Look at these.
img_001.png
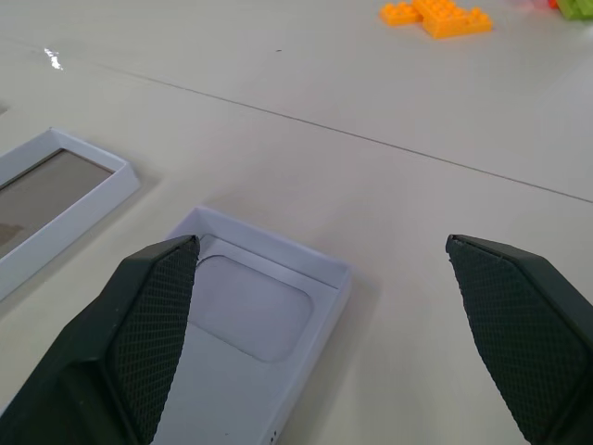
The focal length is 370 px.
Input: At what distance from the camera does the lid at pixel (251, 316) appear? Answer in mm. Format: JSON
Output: {"estimate_mm": 174}
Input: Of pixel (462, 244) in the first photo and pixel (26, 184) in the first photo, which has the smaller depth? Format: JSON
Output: {"estimate": "pixel (462, 244) in the first photo"}
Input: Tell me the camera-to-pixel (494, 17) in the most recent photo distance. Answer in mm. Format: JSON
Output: {"estimate_mm": 358}
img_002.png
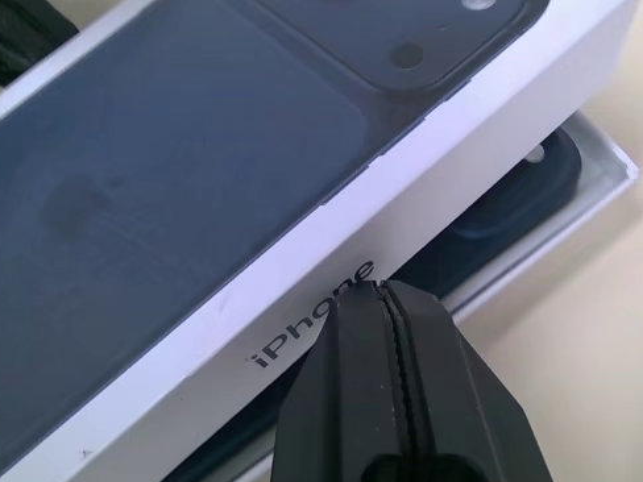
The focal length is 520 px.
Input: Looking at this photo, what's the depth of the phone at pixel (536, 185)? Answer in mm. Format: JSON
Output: {"estimate_mm": 120}
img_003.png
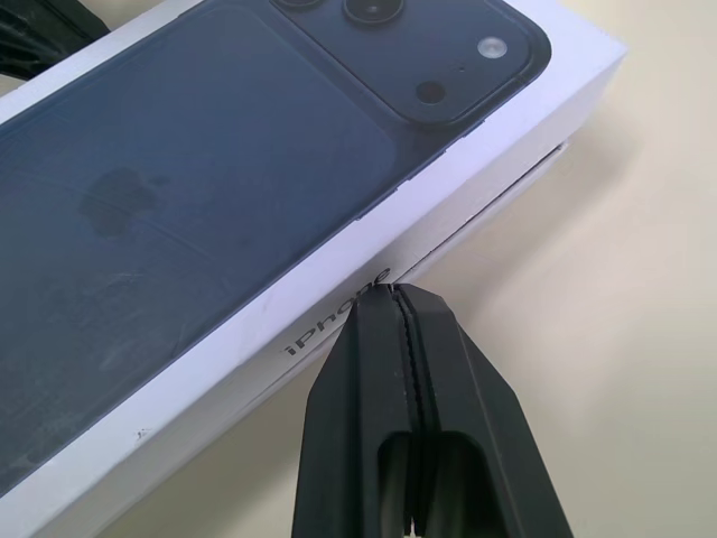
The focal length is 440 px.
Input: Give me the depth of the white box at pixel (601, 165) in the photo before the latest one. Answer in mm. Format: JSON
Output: {"estimate_mm": 123}
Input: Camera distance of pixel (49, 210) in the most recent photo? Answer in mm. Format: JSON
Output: {"estimate_mm": 95}
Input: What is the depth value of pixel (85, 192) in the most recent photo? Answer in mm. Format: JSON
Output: {"estimate_mm": 96}
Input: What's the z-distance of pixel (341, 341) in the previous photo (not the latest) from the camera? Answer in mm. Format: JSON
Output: {"estimate_mm": 71}
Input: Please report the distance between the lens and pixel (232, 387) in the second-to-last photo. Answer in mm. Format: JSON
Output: {"estimate_mm": 92}
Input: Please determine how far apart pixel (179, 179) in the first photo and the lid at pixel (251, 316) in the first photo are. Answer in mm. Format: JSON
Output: {"estimate_mm": 112}
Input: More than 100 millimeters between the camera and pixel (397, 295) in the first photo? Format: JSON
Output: {"estimate": true}
